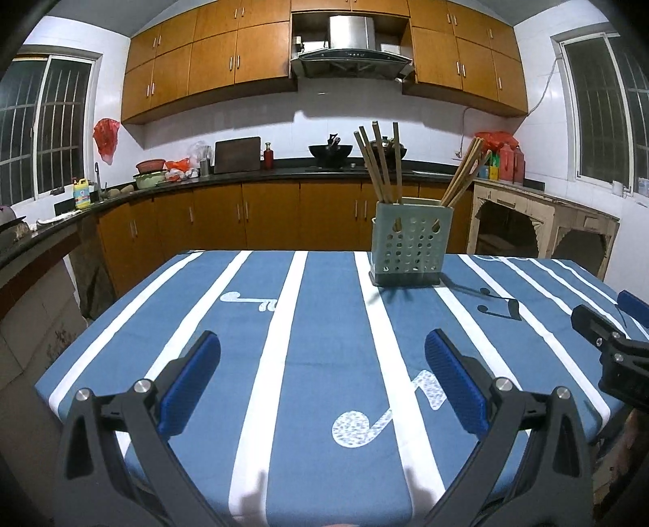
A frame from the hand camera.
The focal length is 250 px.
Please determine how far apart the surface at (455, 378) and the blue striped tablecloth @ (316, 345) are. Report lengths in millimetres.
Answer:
224
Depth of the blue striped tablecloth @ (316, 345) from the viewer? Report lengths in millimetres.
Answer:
288
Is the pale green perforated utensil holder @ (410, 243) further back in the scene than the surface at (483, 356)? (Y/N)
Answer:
Y
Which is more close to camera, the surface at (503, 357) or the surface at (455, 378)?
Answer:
surface at (455, 378)
